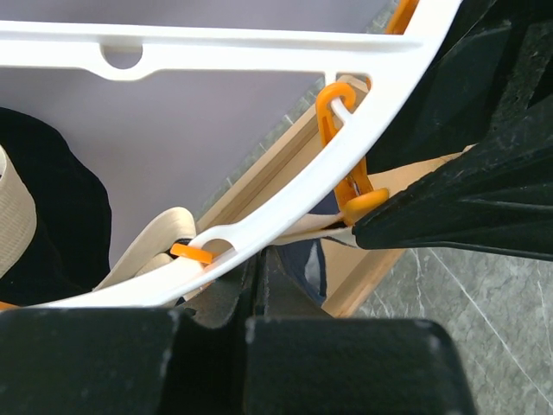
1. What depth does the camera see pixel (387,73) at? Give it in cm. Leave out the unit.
10.6
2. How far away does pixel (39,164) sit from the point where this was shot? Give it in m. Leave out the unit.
0.282
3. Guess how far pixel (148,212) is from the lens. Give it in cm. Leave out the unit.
46.6
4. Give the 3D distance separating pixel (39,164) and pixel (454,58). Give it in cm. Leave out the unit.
31.0
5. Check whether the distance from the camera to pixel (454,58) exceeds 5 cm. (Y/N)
Y
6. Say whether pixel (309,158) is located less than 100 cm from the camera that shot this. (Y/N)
Y
